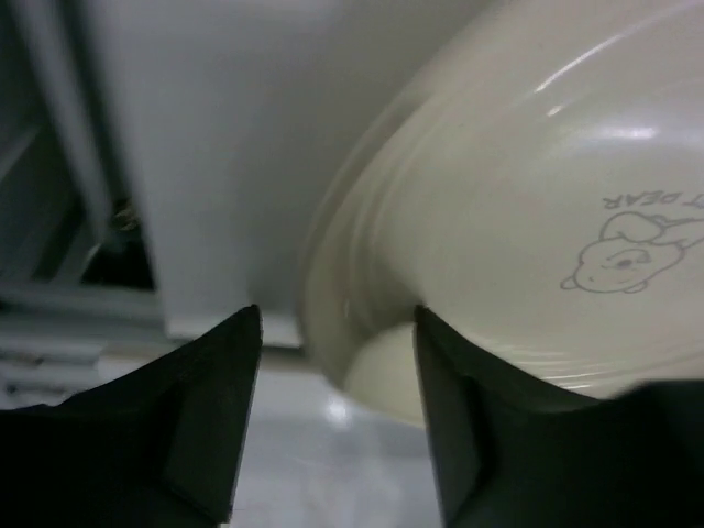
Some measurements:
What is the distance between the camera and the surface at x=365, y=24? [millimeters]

~79 millimeters

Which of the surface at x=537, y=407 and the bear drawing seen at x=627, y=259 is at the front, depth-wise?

the surface at x=537, y=407

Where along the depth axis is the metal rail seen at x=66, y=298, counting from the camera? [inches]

~6.5 inches

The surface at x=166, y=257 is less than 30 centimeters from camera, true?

yes

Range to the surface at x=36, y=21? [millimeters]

~92 millimeters

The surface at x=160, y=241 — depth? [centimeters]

~12.5 centimeters

